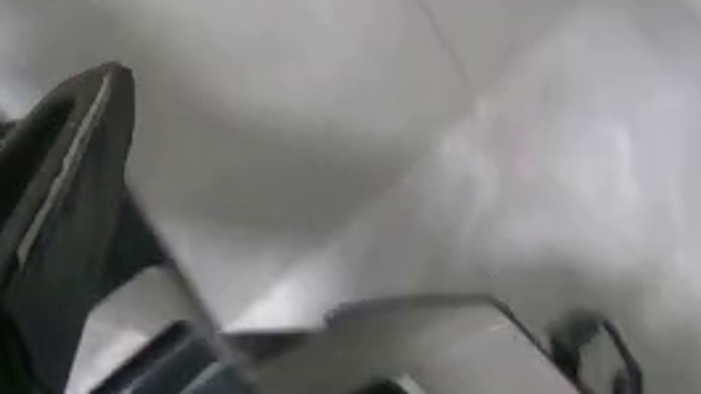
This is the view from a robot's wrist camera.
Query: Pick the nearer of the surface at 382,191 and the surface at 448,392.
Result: The closer one is the surface at 448,392.
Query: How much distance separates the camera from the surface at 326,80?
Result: I'd estimate 94.4 cm.
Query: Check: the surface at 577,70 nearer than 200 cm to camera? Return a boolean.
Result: true
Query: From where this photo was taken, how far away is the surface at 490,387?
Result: Maybe 88.9 cm.
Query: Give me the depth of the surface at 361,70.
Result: Estimated at 95.4 cm.
